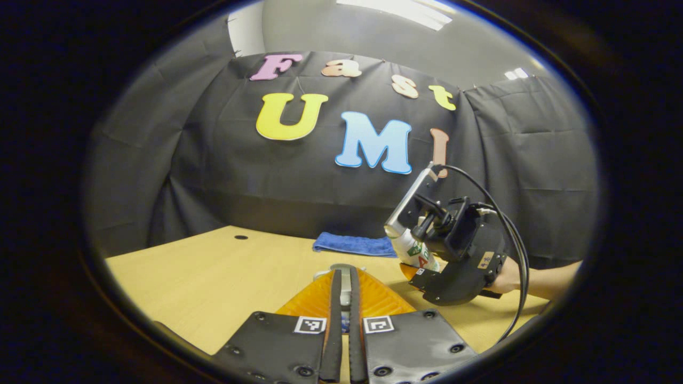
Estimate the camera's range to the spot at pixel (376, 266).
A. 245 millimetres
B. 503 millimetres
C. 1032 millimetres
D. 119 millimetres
B. 503 millimetres
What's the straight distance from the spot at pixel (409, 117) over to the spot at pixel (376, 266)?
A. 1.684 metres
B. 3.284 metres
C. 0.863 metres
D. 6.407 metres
C. 0.863 metres
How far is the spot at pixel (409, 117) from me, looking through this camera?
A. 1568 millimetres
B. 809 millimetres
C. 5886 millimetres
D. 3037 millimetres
B. 809 millimetres
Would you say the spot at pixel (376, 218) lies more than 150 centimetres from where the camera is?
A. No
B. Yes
A. No
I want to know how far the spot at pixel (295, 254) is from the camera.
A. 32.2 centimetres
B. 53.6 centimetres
B. 53.6 centimetres
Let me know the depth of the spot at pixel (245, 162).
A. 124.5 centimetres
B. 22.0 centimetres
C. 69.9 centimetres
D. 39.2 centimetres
C. 69.9 centimetres
